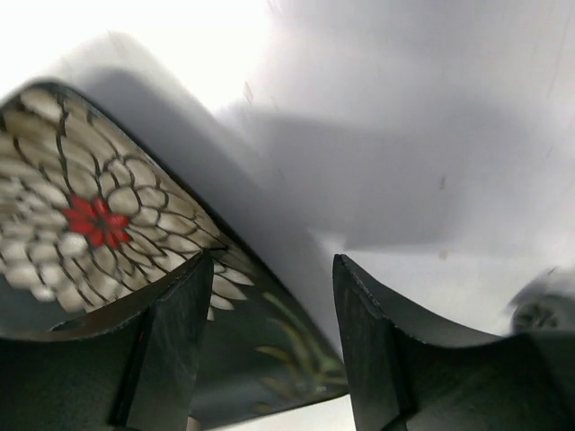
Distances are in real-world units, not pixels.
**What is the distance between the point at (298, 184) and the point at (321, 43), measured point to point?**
Approximately 52 mm.

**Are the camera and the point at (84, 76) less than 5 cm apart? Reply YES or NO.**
NO.

